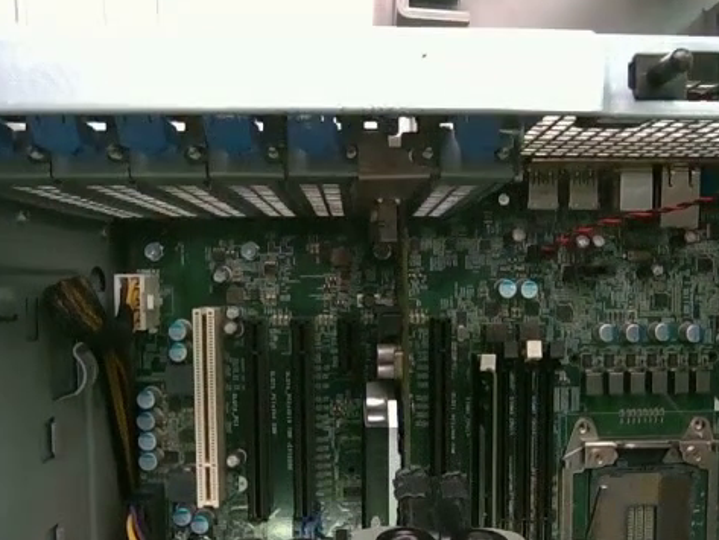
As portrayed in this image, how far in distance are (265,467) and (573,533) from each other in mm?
146

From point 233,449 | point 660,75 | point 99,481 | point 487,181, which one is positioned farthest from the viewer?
point 233,449

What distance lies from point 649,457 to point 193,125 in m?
0.242

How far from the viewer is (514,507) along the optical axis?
264 mm

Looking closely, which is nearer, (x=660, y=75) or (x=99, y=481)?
(x=660, y=75)

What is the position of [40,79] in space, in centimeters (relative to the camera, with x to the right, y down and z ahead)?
(-6.1, -3.6, 12.1)

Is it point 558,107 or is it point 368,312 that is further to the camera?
point 368,312

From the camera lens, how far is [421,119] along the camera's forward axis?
0.159m

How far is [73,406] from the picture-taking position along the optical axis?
0.230 m

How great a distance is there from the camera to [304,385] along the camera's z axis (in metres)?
0.268

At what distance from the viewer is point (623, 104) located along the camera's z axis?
0.122 metres

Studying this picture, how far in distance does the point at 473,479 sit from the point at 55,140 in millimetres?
212

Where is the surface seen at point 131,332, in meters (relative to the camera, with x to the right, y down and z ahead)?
(-0.083, 0.023, 0.223)

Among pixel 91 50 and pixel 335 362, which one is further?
pixel 335 362

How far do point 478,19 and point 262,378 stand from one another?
0.632ft

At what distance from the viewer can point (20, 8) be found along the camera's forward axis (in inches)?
11.14

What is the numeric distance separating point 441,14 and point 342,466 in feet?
0.654

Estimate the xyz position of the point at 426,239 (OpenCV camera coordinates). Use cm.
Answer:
(3.0, -1.3, 27.0)

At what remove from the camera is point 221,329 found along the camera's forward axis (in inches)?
10.46

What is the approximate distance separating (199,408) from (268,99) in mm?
172

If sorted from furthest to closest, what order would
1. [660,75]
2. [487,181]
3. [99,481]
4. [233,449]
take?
1. [233,449]
2. [99,481]
3. [487,181]
4. [660,75]

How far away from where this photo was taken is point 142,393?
0.262m

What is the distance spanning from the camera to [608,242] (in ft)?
0.882
